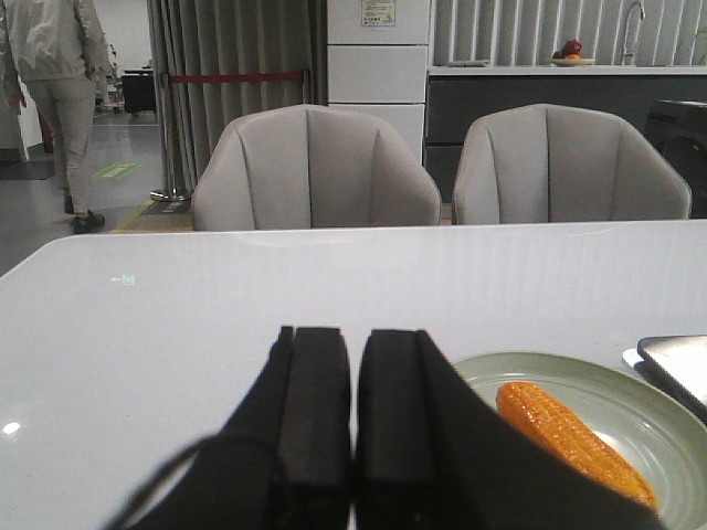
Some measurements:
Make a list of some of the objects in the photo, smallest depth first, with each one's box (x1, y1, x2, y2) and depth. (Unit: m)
1. orange bread-shaped food: [496, 381, 657, 510], 0.371 m
2. green plate: [455, 352, 707, 530], 0.386 m
3. beige upholstered chair: [192, 105, 441, 231], 1.167 m
4. beige upholstered chair: [453, 104, 690, 224], 1.219 m

